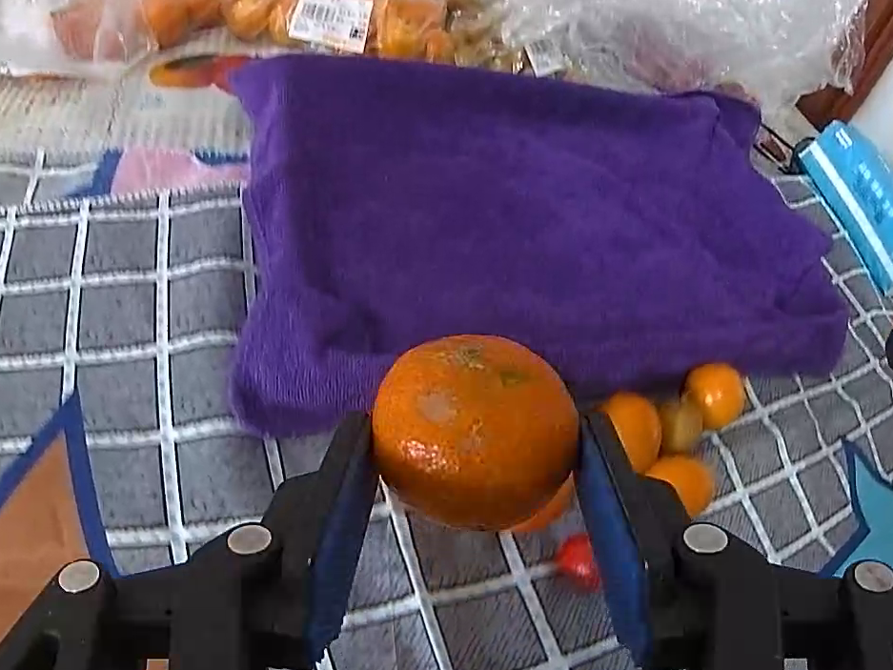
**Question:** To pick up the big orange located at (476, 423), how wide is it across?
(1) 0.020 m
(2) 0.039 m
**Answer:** (2) 0.039 m

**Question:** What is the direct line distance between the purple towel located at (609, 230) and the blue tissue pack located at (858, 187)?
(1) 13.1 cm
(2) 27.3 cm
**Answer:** (2) 27.3 cm

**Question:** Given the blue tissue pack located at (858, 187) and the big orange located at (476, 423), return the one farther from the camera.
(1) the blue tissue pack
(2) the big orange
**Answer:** (1) the blue tissue pack

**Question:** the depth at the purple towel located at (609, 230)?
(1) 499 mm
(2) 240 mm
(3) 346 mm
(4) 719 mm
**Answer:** (3) 346 mm

